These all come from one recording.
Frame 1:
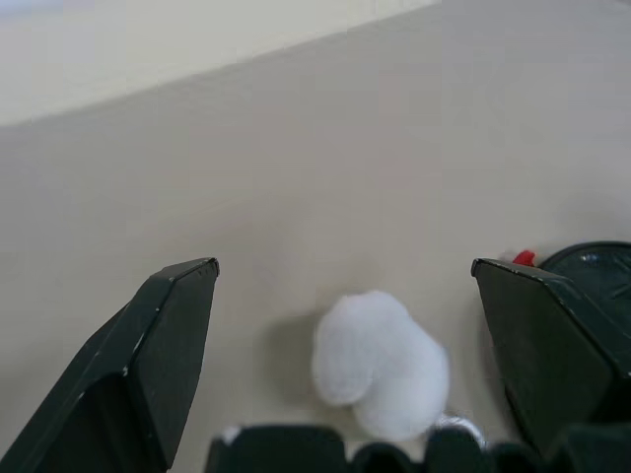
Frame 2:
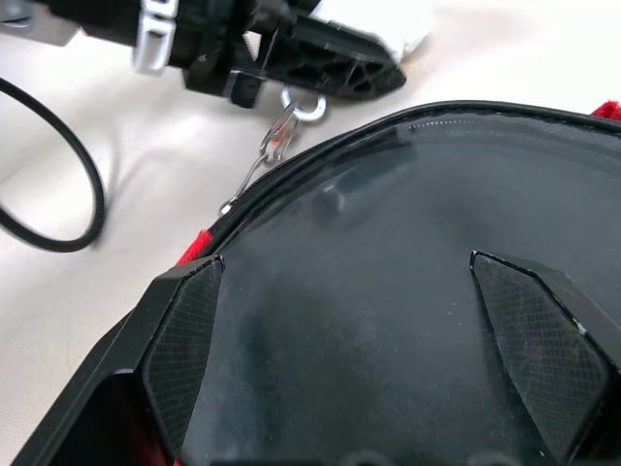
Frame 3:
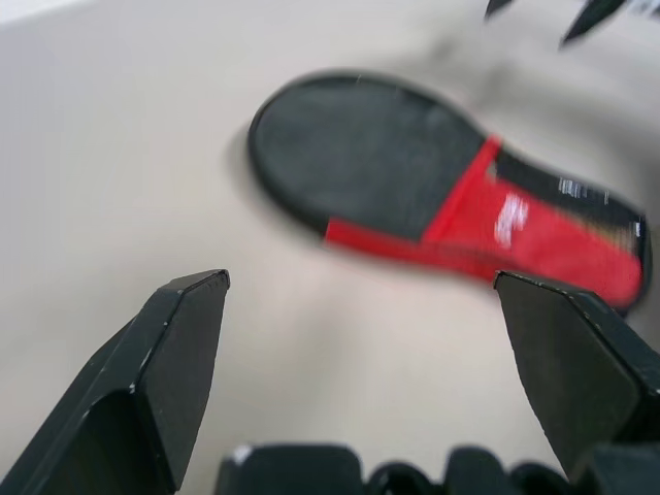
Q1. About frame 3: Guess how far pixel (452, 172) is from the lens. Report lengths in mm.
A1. 288

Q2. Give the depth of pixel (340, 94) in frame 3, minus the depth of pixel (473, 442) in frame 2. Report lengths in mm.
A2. 245

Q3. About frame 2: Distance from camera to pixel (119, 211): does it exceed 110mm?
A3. yes

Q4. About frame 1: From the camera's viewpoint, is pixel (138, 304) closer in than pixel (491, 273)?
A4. yes

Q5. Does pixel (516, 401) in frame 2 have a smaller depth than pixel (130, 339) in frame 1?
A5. no

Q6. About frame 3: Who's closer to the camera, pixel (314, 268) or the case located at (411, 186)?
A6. pixel (314, 268)

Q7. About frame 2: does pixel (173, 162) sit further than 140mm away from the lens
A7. yes

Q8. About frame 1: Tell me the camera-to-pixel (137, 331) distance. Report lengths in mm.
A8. 63

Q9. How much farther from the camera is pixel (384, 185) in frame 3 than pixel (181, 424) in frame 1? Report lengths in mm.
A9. 199

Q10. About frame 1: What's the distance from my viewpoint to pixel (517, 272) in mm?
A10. 83

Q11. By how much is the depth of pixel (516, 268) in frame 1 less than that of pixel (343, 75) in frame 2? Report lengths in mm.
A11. 81

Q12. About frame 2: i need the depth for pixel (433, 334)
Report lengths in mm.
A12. 101

